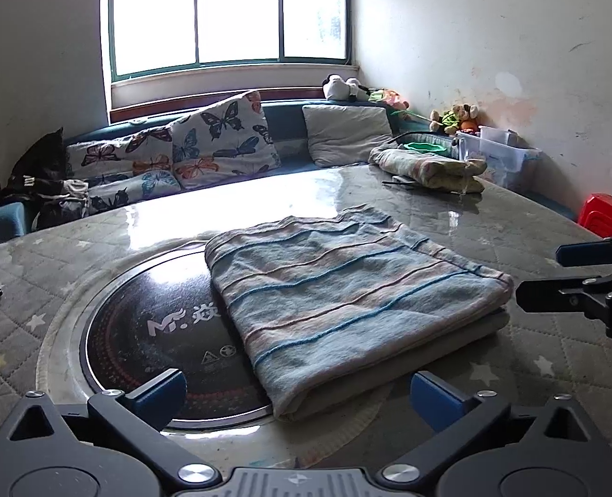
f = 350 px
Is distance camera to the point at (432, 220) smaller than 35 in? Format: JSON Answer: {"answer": true}
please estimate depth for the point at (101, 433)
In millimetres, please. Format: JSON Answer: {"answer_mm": 75}
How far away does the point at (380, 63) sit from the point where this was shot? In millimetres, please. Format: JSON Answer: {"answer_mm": 2645}
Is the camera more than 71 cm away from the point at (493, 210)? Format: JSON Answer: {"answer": false}
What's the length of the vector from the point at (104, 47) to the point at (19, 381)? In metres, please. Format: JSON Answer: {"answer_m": 2.225}
